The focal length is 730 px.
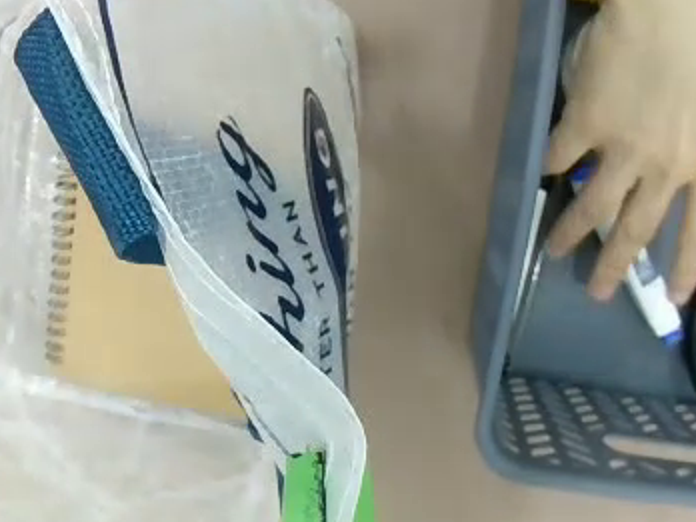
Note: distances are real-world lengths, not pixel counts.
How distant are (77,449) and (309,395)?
27.7cm

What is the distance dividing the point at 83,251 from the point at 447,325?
0.670 ft

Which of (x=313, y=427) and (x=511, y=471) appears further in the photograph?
(x=511, y=471)

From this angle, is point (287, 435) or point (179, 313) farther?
point (179, 313)

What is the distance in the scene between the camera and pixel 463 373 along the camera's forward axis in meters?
0.395

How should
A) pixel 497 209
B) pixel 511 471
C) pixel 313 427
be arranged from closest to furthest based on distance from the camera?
pixel 313 427 → pixel 511 471 → pixel 497 209

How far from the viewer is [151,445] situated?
0.368m

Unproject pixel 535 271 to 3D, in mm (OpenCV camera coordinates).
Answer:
(96, 5, 365)

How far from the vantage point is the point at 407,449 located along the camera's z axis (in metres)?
0.401

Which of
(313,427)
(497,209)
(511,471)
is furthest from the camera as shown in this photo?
(497,209)

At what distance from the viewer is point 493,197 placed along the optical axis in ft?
1.256

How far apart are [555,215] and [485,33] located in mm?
107

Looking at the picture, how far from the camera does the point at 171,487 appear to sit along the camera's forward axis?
1.130 feet

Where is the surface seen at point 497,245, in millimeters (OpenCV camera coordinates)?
(71, -8, 342)

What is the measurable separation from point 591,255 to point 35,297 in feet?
0.990

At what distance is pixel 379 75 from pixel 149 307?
0.177 m

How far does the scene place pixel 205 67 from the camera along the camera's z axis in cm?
15.2

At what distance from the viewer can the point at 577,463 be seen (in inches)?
10.76

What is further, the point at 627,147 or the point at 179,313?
the point at 179,313

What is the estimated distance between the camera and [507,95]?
14.94 inches

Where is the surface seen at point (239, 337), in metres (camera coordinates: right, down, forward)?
(-0.018, 0.013, 0.122)

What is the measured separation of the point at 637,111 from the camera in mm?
279

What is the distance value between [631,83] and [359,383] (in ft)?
0.712
